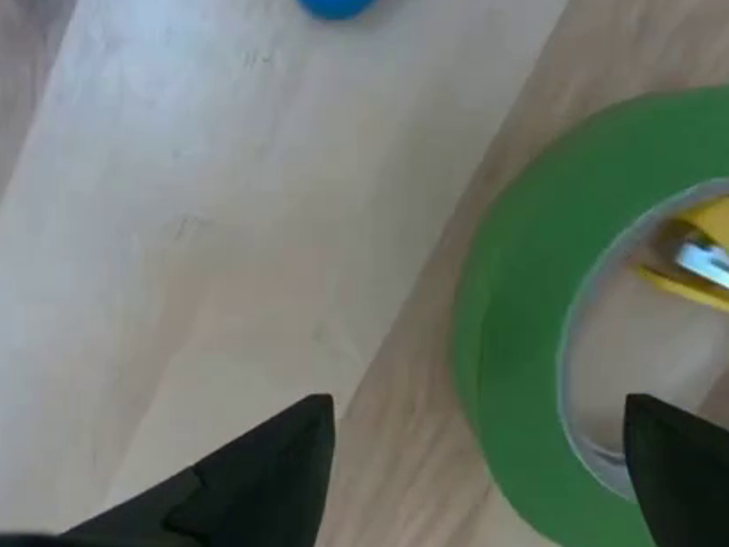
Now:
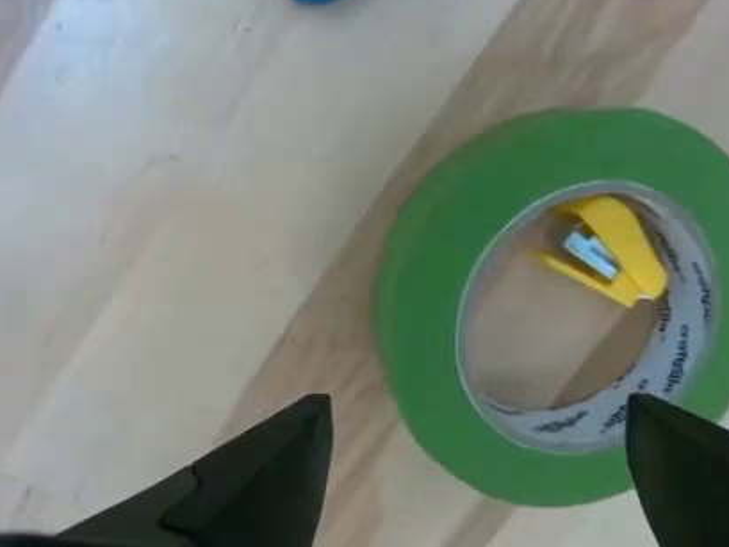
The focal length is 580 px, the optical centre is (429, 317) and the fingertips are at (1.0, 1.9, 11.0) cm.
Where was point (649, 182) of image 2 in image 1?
out of view
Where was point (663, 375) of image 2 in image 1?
out of view
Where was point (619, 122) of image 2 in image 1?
out of view
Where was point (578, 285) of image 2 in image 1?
[699, 307]
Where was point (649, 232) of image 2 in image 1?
out of view
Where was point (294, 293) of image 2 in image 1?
[357, 360]
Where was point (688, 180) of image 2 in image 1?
out of view
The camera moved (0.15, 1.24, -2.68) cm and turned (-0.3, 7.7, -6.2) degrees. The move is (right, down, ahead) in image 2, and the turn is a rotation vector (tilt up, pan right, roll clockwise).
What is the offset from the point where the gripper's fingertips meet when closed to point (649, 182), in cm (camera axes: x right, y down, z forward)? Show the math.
Same point in image 1: out of view, so can't triangulate
Depth by eye ~ 15.6 cm
Right of the camera = (x - centre x) * depth / focal length = (649 - 429) * 15.6 / 580 = 5.9 cm
Down from the camera = (y - centre y) * depth / focal length = (182 - 317) * 15.6 / 580 = -3.6 cm
From the fingertips = (right, down, depth) - fingertips = (5.9, -3.6, 15.6) - (1.0, 1.9, 11.0) = (4.9, -5.5, 4.6) cm
Between the fingers? no
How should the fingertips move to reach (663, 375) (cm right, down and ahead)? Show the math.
Same point in image 1: out of view, so can't triangulate
Depth by eye ~ 18.6 cm
Right of the camera = (x - centre x) * depth / focal length = (663 - 429) * 18.6 / 580 = 7.5 cm
Down from the camera = (y - centre y) * depth / focal length = (375 - 317) * 18.6 / 580 = 1.9 cm
From the fingertips = (right, down, depth) - fingertips = (7.5, 1.9, 18.6) - (1.0, 1.9, 11.0) = (6.5, 0.0, 7.6) cm
Between the fingers? no
